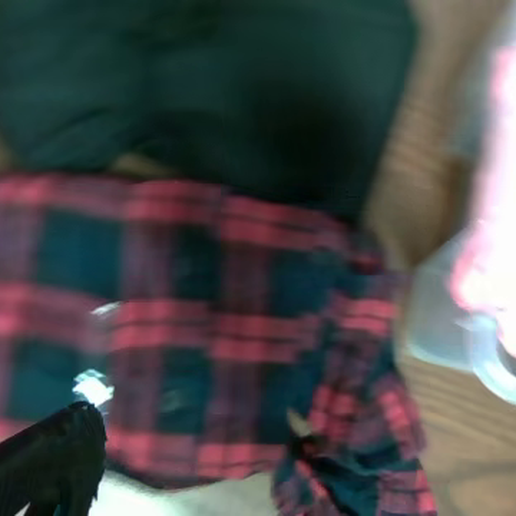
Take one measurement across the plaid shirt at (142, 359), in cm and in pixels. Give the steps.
Physical size: about 17.1 cm
Opposite edges: (137, 477), (152, 181)
Size in the image = sqrt((152 - 137)^2 + (477 - 181)^2) = 296 px
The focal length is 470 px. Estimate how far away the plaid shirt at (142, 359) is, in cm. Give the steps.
Distance from the camera = focal length * physical size / size in the image = 470 * 17.1 / 296 = 27.2 cm
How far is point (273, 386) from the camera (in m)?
0.284
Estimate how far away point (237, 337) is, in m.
0.279
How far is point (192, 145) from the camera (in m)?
0.294
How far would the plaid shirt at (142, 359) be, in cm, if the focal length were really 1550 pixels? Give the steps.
Distance from the camera = focal length * physical size / size in the image = 1550 * 17.1 / 296 = 89.5 cm
